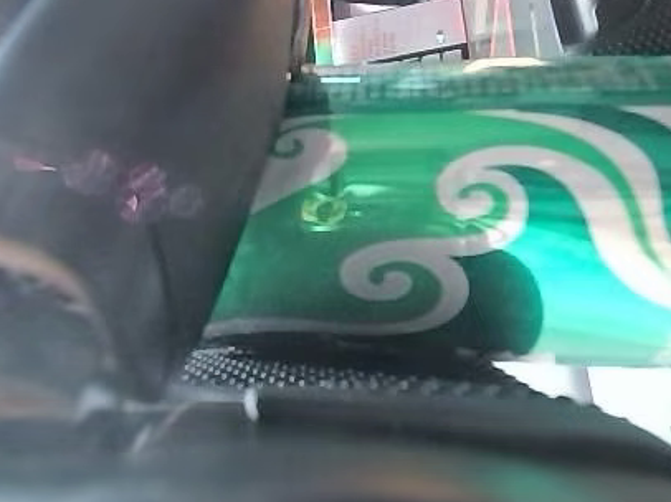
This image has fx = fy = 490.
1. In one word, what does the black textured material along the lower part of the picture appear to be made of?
Mesh
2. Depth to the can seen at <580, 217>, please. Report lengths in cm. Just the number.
7.8
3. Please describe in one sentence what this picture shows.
A shiny green object decorated with pale swirls is seen up close, with a dark, blurry shape on the left and black textured material below it.
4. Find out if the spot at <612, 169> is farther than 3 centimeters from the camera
Yes
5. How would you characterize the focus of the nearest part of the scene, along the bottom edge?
Blurry and out of focus.
